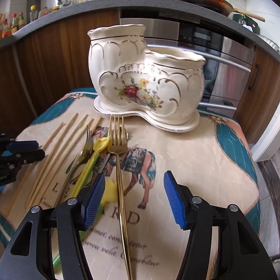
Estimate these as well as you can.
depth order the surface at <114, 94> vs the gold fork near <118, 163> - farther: The surface at <114, 94>.
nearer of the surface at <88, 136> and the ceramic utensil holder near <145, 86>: The ceramic utensil holder near <145, 86>.
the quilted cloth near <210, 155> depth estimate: 17.2 cm.
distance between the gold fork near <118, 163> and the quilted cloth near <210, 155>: 12.9 cm.
